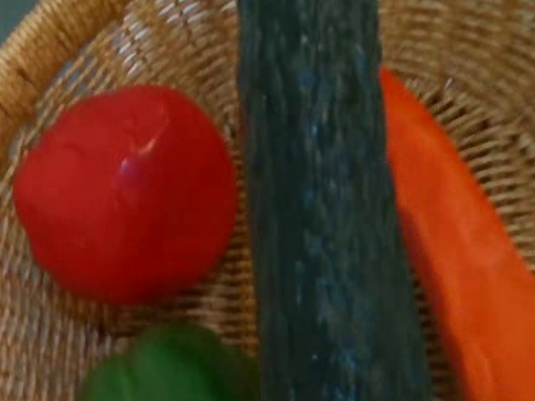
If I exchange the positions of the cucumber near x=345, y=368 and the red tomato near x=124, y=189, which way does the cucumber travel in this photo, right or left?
left
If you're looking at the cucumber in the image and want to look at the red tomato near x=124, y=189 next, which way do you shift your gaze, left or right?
left
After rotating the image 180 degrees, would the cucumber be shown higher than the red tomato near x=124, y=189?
yes
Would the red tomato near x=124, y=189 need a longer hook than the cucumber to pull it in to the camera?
yes
